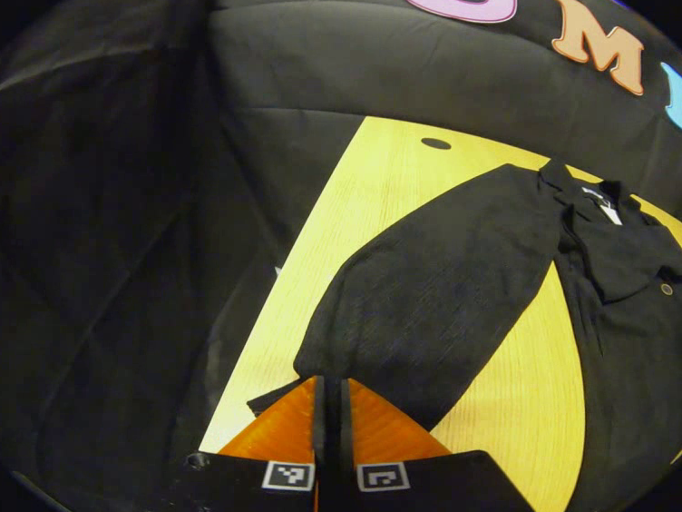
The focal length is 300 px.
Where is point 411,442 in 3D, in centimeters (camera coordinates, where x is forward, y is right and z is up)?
(7.7, 2.5, -7.2)

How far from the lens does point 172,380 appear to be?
47.7 cm

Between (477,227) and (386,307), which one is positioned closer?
(386,307)

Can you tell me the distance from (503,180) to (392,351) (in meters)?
0.31

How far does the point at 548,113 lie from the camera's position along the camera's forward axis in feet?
1.54

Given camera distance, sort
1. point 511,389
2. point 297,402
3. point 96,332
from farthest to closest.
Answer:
point 96,332
point 511,389
point 297,402

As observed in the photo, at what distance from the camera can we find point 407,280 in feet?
0.66

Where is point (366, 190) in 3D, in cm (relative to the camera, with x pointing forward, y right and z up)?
(29.7, 2.8, 7.9)

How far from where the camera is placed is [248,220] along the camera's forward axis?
767 mm

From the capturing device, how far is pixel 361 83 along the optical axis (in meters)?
0.52

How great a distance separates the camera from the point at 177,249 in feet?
1.65

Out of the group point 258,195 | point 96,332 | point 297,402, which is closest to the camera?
point 297,402

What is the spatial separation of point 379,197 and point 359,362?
0.19m

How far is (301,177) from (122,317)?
546mm

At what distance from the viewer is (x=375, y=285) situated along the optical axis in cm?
19.6

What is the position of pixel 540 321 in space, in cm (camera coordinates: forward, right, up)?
(17.9, 15.5, -5.6)

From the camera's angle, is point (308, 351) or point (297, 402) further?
point (308, 351)

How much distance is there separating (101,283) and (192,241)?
0.25 m

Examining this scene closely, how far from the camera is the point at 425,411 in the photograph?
5.24 inches

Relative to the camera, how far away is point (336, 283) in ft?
0.64

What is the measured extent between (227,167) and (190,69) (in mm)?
295

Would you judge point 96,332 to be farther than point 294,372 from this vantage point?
Yes

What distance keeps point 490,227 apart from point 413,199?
0.284ft
